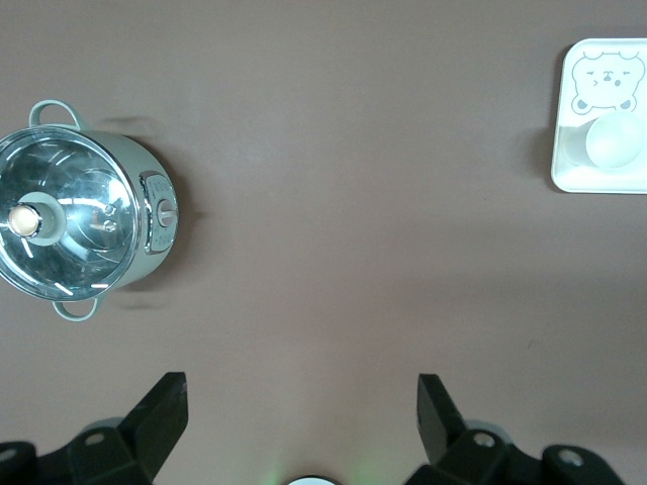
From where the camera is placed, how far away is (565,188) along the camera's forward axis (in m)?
0.599

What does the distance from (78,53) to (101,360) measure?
0.528 meters

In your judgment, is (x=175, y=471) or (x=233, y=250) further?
(x=175, y=471)

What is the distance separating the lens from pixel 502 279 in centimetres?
63.9

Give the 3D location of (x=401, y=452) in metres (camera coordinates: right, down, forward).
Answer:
(0.135, 0.370, 0.702)

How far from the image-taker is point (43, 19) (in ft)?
2.037

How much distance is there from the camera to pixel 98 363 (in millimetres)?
715

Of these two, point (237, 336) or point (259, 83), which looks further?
point (237, 336)

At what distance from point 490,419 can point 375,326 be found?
0.264 m

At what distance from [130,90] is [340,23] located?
1.150 feet

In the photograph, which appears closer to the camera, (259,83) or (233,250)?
(259,83)

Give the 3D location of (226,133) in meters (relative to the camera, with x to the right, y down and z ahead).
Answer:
(-0.161, -0.183, 0.631)

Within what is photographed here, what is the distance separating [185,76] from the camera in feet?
2.035

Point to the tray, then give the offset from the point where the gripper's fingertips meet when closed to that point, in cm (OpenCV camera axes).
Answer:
(567, 173), offset (38.0, -17.5, 43.3)

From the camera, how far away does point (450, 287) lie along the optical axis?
647mm

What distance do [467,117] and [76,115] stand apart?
56.1 cm

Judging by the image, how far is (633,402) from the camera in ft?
2.160

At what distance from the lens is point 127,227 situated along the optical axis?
0.573 metres
